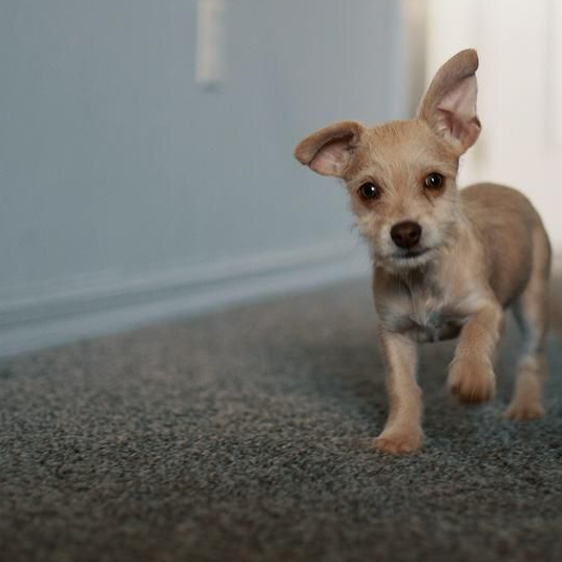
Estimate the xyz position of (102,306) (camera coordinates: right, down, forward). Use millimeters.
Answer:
(-385, 54, 2151)

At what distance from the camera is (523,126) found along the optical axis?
149 inches

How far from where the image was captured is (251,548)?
906 mm

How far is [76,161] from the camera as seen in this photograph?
2.03 m

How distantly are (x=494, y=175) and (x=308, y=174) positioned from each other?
1096 millimetres

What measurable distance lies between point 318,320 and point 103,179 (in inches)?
24.5

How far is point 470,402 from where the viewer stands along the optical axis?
1.16 meters

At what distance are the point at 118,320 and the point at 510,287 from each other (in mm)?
1020

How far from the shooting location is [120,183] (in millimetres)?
2182

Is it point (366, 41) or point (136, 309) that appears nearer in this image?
point (136, 309)

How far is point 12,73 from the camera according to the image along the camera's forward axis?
1.84 meters

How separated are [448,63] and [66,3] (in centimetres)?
97

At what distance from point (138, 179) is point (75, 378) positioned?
68 centimetres

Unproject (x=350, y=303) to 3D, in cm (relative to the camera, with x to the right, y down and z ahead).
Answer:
(19, 6, 271)

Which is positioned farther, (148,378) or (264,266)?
(264,266)

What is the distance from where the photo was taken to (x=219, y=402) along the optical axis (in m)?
1.53

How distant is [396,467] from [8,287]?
0.98 meters

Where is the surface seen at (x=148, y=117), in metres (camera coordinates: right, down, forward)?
(-0.30, -0.37, 2.26)

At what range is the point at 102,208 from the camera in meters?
2.13

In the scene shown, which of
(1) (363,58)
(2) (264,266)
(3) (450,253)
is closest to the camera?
(3) (450,253)

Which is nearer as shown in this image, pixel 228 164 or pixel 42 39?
pixel 42 39

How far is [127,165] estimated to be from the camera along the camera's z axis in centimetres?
220

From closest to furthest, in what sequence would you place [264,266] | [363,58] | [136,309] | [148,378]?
[148,378] → [136,309] → [264,266] → [363,58]
